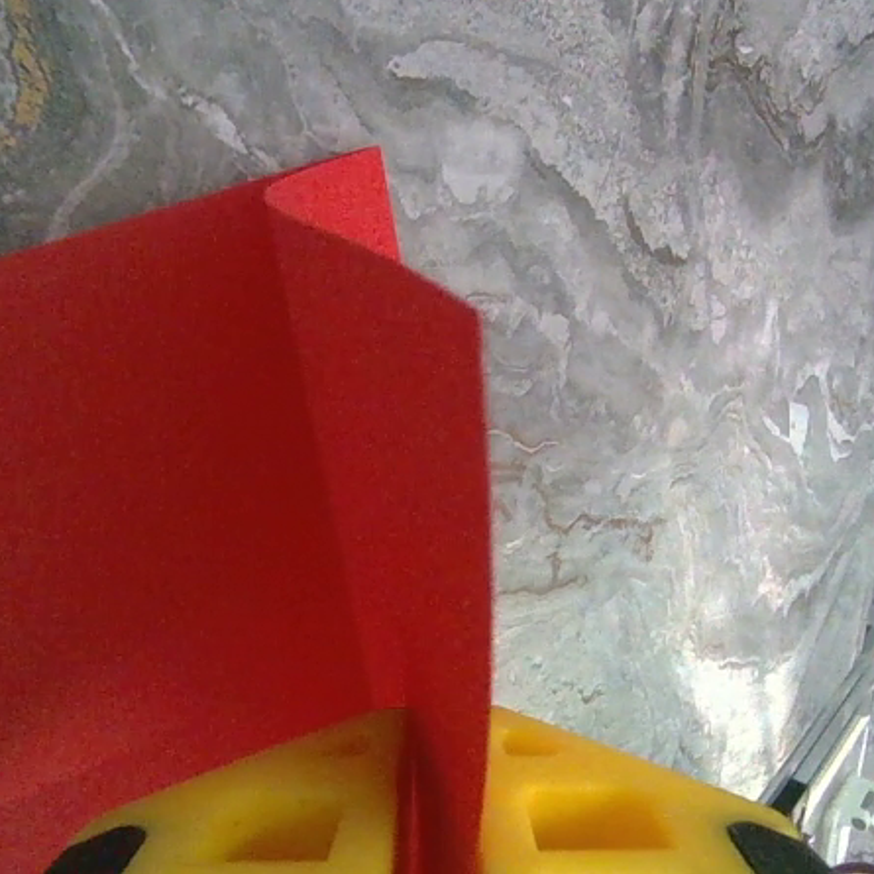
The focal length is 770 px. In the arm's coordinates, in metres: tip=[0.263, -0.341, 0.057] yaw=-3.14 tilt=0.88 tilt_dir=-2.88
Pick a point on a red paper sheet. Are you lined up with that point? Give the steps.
Red paper sheet: at (134, 486)
Spot straight below the gripper: (249, 654)
Gap right in the picture: about -0.015 m
Gap up in the picture: about 0.029 m
Picture right, in the arm's axes = (cos(yaw), sin(yaw)) = (cos(-3.14), sin(-3.14)) = (-1.000, -0.002)
Picture up, in the arm's axes = (-sin(yaw), cos(yaw)) = (0.002, -1.000)
Move = gap right * picture right + gap up * picture up = -0.015 * (-1.000, -0.002) + 0.029 * (0.002, -1.000) = (0.015, -0.029) m
New position = tip + move = (0.263, -0.341) + (0.015, -0.029) = (0.278, -0.370) m
Distance to move = sqrt(0.015^2 + (-0.029)^2) = 0.033 m
Lined up (within 0.02 m)? 0.033 >= 0.02, so no
